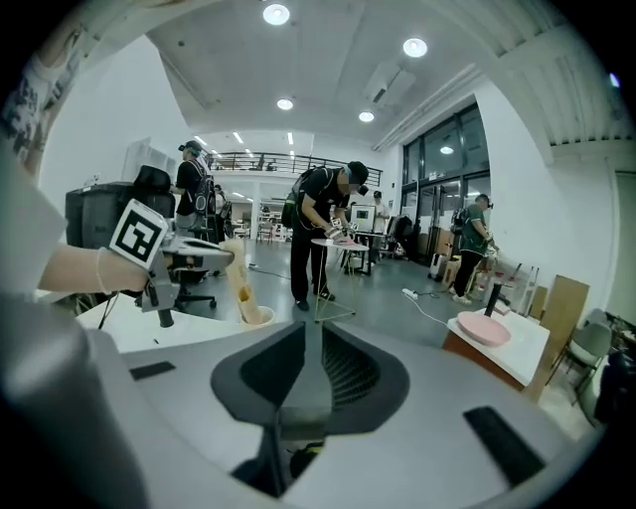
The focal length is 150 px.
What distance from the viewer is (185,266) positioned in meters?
0.193

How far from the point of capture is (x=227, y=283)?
5.472ft

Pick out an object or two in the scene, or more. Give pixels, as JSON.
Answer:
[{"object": "small white cup", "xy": [256, 317]}, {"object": "pink plate", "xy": [484, 328]}, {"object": "small round table", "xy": [333, 241]}]

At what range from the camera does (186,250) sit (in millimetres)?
193

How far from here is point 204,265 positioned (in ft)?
0.677

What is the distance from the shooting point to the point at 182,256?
185 mm
